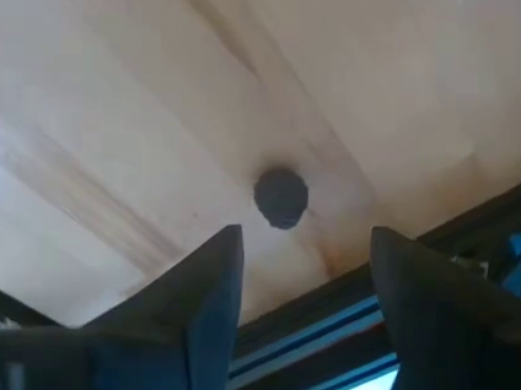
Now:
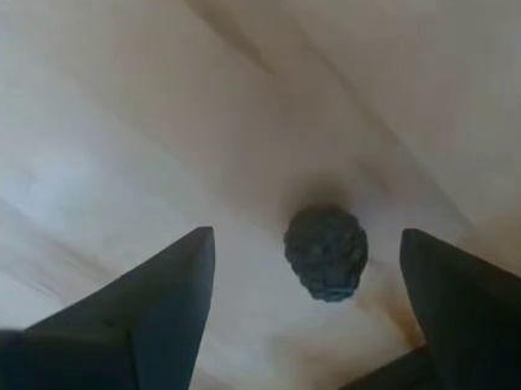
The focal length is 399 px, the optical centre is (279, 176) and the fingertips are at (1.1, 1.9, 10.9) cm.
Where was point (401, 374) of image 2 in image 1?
[320, 297]
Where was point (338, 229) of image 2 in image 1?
[290, 184]
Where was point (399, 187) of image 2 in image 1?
[332, 162]
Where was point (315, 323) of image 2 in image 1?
[267, 254]
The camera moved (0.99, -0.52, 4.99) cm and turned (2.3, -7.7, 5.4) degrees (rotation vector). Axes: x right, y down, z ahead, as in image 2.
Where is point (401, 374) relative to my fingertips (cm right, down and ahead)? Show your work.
In image 1: (320, 297)
Lens distortion: small
Corrected for the turn = (320, 297) rotated by (-2.3, 7.7, -5.4) degrees = (389, 311)
Disparity in y = 311 - 374 = -63 px
Pixels from centre = 311 - 176 = 135 px
Depth = (focal length · move down - pixels from centre · move ahead) / disparity = (399 · (-0.52) - 135 · 4.99) / (-63) = (-207.48 - 673.65) / (-63) = -881.13 / (-63) = 14.0 cm
Right of the camera = (x - centre x) · depth / focal length = (401 - 279) · 14.0 / 399 = 4.3 cm
Down from the camera = (y - centre y) · depth / focal length = (374 - 176) · 14.0 / 399 = 6.9 cm
Offset = (right, down, depth) - fingertips = (4.3, 6.9, 14.0) - (1.1, 1.9, 10.9) = (3.2, 5.0, 3.1) cm
Is that point where the fingertips would close? no
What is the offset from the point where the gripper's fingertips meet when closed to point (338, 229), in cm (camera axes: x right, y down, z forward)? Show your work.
In image 1: (290, 184)
Lens distortion: small
Corrected for the turn = (290, 184) rotated by (-2.3, 7.7, -5.4) degrees = (346, 197)
Disparity in y = 197 - 229 = -32 px
Pixels from centre = 197 - 176 = 21 px
Depth = (focal length · move down - pixels from centre · move ahead) / disparity = (399 · (-0.52) - 21 · 4.99) / (-32) = (-207.48 - 104.79) / (-32) = -312.27 / (-32) = 9.8 cm
Right of the camera = (x - centre x) · depth / focal length = (338 - 279) · 9.8 / 399 = 1.4 cm
Down from the camera = (y - centre y) · depth / focal length = (229 - 176) · 9.8 / 399 = 1.3 cm
Offset = (right, down, depth) - fingertips = (1.4, 1.3, 9.8) - (1.1, 1.9, 10.9) = (0.3, -0.6, -1.1) cm
Is that point where the fingertips would close? yes
